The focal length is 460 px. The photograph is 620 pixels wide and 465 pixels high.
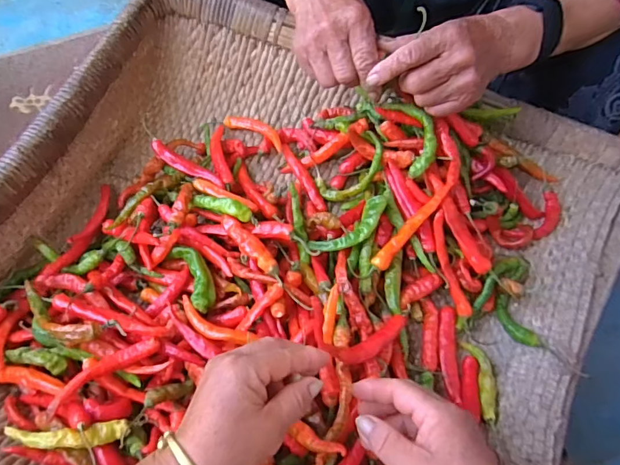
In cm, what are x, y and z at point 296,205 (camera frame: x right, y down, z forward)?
(-1.6, -2.8, 47.1)

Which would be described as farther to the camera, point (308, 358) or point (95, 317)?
point (95, 317)

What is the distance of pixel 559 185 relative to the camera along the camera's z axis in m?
0.562

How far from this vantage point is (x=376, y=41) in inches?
16.93

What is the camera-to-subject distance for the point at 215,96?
59.0 centimetres

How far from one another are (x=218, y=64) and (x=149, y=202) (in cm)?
21.1

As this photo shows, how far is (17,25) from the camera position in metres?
1.182

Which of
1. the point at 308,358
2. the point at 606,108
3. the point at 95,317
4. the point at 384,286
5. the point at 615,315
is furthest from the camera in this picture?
the point at 615,315

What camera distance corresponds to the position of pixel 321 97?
1.891 ft

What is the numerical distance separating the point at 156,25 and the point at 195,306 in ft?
1.199

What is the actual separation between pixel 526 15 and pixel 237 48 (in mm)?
313

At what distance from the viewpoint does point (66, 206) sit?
53.1 centimetres

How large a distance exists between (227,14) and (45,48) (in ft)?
2.841

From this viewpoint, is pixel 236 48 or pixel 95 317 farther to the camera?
pixel 236 48

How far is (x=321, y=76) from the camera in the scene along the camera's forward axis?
446 millimetres

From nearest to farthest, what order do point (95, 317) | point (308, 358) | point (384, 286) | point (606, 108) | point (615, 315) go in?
point (308, 358) < point (95, 317) < point (384, 286) < point (606, 108) < point (615, 315)

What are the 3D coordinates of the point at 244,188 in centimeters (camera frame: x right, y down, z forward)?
(-7.6, -5.0, 51.9)

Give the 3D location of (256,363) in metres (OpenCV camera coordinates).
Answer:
(-0.035, 0.082, 0.289)

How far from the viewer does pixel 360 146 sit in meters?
0.520

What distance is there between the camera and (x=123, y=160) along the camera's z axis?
0.574 metres

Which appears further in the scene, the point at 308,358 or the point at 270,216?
the point at 270,216

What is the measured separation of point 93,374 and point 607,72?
1.930 ft

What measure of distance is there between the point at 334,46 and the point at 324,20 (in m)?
0.024
